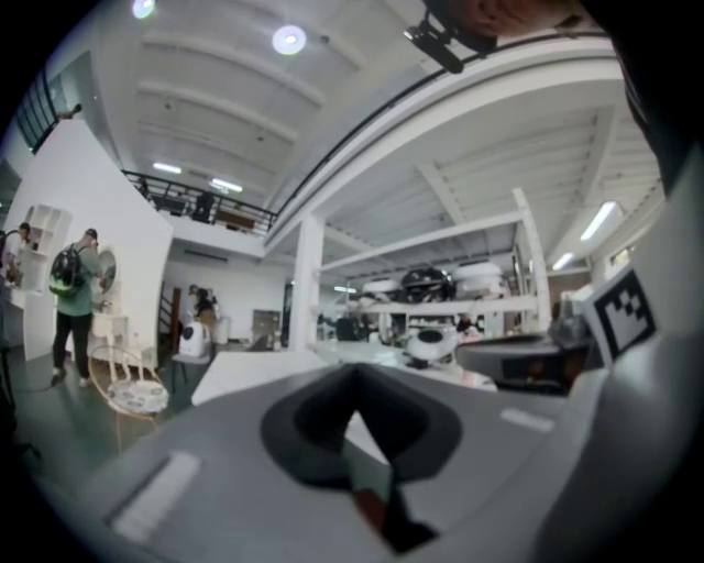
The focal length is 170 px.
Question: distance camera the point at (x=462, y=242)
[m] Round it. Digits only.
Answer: 0.93

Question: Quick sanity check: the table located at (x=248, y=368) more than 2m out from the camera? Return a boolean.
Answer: False

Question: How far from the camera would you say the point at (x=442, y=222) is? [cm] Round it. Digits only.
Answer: 250

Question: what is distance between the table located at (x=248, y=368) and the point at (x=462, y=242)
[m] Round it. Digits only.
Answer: 1.49

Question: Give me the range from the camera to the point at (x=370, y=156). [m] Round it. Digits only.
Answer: 1.31

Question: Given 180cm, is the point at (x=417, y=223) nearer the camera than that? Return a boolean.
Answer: False

